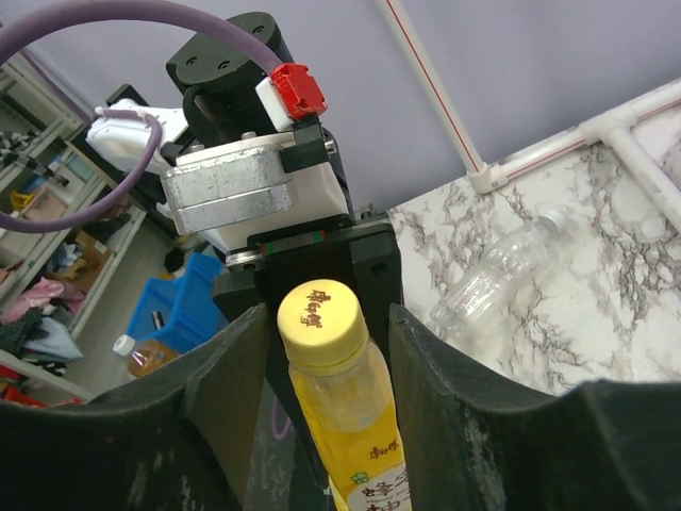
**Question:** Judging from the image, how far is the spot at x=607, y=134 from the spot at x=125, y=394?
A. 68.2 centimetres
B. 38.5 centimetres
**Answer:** A.

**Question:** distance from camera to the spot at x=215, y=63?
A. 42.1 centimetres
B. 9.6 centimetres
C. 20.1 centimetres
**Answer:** C.

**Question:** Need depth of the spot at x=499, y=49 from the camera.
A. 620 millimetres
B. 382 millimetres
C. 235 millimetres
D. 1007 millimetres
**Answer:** A.

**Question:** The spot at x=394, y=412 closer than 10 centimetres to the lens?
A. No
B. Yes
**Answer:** A.

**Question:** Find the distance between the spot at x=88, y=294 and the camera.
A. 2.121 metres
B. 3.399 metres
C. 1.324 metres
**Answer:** A.

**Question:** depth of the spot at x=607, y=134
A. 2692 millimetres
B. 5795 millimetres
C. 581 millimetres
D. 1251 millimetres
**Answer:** C.

